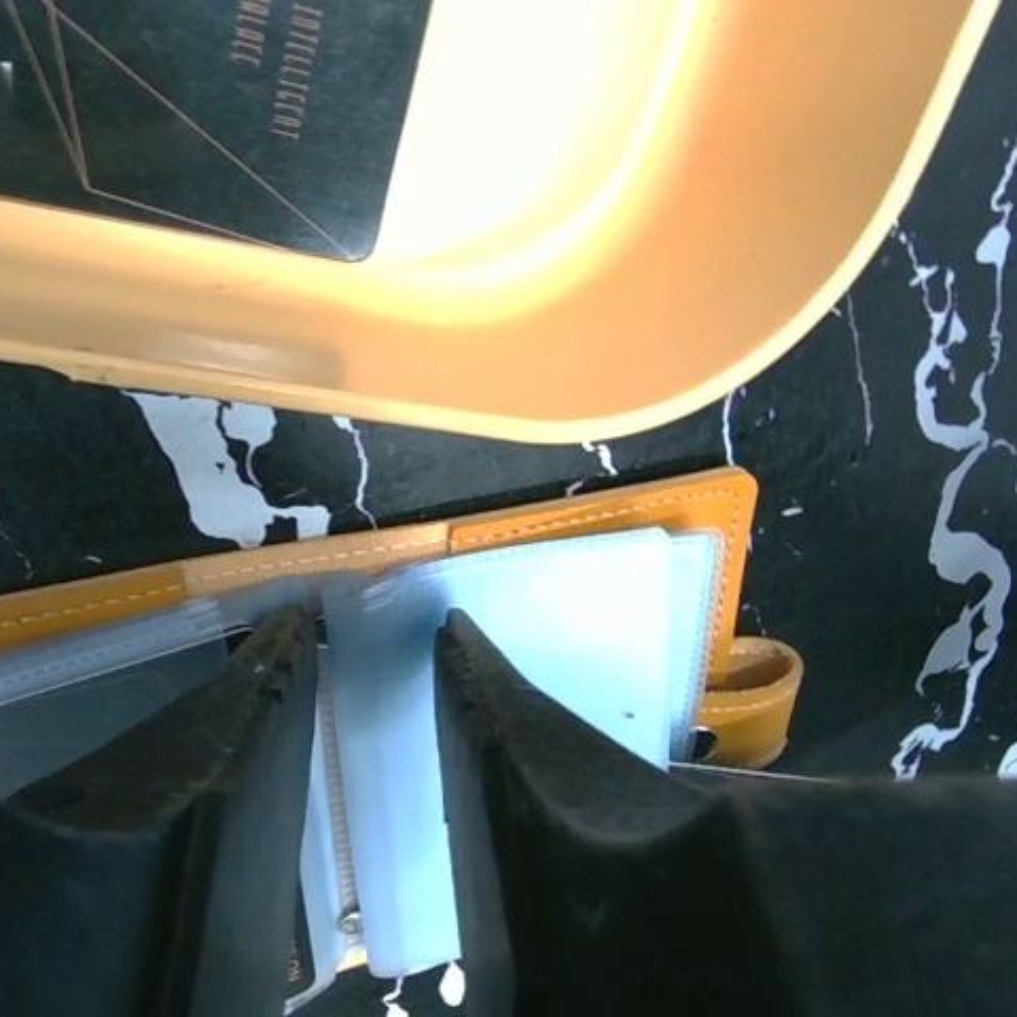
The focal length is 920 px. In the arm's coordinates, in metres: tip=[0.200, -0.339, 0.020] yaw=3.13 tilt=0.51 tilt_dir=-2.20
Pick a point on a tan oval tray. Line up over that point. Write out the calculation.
Tan oval tray: pixel (666, 149)
Spot straight below the gripper: (368, 626)
Offset right in the image: about 0.040 m
Offset up in the image: about 0.071 m
Image right, in the arm's axes = (cos(yaw), sin(yaw)) = (cos(3.13), sin(3.13)) = (-1.000, 0.012)
Image up, in the arm's axes = (-sin(yaw), cos(yaw)) = (-0.012, -1.000)
Move = offset right * image right + offset up * image up = 0.040 * (-1.000, 0.012) + 0.071 * (-0.012, -1.000) = (-0.041, -0.071) m
Goal = tip + move = (0.200, -0.339) + (-0.041, -0.071) = (0.159, -0.410) m
Length of the move = sqrt((-0.041)^2 + (-0.071)^2) = 0.082 m
Lined up before the move (within 0.02 m)? 0.082 >= 0.02, so no
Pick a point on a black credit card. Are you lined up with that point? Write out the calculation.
Black credit card: pixel (191, 115)
Spot straight below the gripper: (368, 626)
Offset right in the image: about -0.022 m
Offset up in the image: about 0.077 m
Image right, in the arm's axes = (cos(yaw), sin(yaw)) = (cos(3.13), sin(3.13)) = (-1.000, 0.012)
Image up, in the arm's axes = (-sin(yaw), cos(yaw)) = (-0.012, -1.000)
Move = offset right * image right + offset up * image up = -0.022 * (-1.000, 0.012) + 0.077 * (-0.012, -1.000) = (0.021, -0.077) m
Goal = tip + move = (0.200, -0.339) + (0.021, -0.077) = (0.221, -0.416) m
Length of the move = sqrt(0.021^2 + (-0.077)^2) = 0.080 m
Lined up (within 0.02 m)? 0.080 >= 0.02, so no
